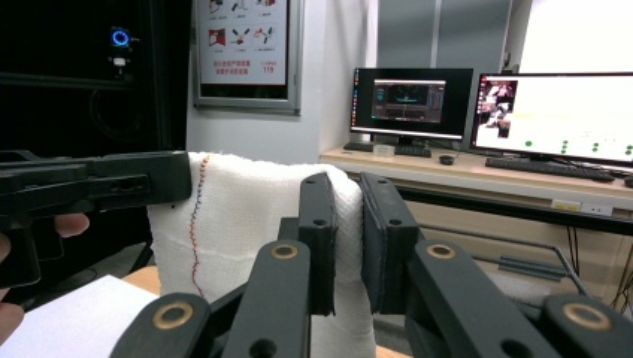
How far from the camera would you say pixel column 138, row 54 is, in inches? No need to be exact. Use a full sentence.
Along the camera's viewing axis, pixel column 138, row 54 is 57 in out.
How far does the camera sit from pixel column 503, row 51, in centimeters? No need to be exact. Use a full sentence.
Along the camera's viewing axis, pixel column 503, row 51 is 166 cm out.
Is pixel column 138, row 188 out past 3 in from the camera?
yes
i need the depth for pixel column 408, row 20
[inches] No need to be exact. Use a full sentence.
The distance from the camera to pixel column 408, row 20 is 72 in.
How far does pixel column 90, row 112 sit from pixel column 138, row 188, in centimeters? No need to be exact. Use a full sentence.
Between pixel column 138, row 188 and pixel column 90, row 112, the distance is 152 cm.
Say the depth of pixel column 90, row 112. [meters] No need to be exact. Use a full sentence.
Pixel column 90, row 112 is at a depth of 1.37 m.
